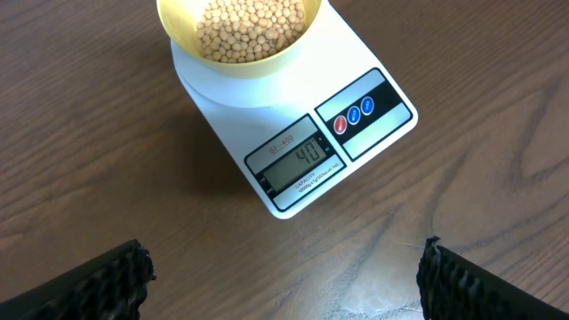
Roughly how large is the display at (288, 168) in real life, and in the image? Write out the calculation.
Real size ≈ 5.1 cm
Opposite edges: (269, 182), (319, 147)
Apparent size = √((319 - 269)² + (182 - 147)²) = 61 px
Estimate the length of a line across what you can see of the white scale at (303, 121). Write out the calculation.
Real size ≈ 15.0 cm
Opposite edges: (220, 138), (359, 39)
Apparent size = √((359 - 220)² + (138 - 39)²) = 171 px
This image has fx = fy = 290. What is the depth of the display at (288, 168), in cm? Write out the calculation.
Depth = focal length · real size / apparent size = 290 · 5.1 / 61 = 24.2 cm
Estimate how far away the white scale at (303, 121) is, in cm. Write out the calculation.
Depth = focal length · real size / apparent size = 290 · 15.0 / 171 = 25.4 cm
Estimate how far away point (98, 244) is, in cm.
25.2
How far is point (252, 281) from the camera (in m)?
0.240
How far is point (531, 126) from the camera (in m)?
0.254
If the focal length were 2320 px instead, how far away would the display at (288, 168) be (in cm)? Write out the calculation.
Depth = focal length · real size / apparent size = 2320 · 5.1 / 61 = 194.0 cm
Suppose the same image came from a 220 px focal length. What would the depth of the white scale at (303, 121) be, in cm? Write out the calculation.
Depth = focal length · real size / apparent size = 220 · 15.0 / 171 = 19.3 cm
